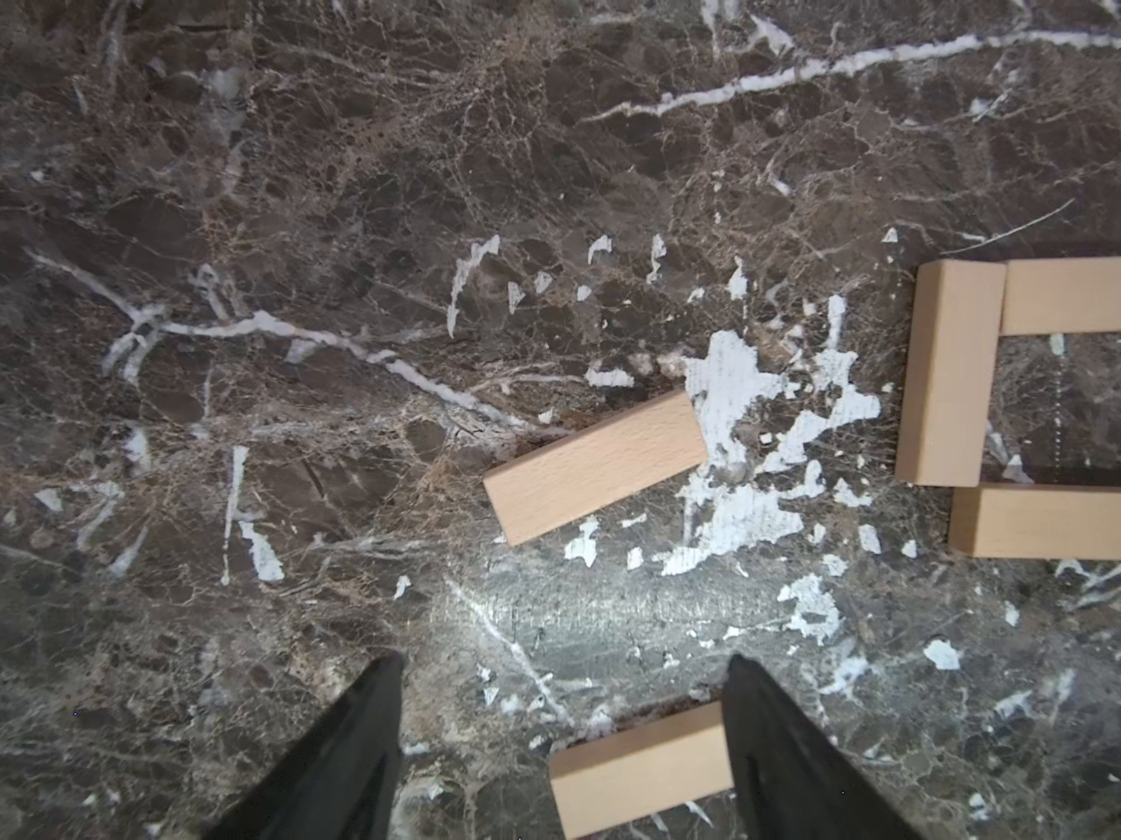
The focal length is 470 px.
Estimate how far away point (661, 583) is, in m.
0.213
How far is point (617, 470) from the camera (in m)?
0.191
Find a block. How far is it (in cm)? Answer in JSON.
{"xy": [959, 290], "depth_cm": 19.6}
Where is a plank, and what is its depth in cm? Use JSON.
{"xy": [1010, 520], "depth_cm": 20.7}
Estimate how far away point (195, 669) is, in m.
0.199
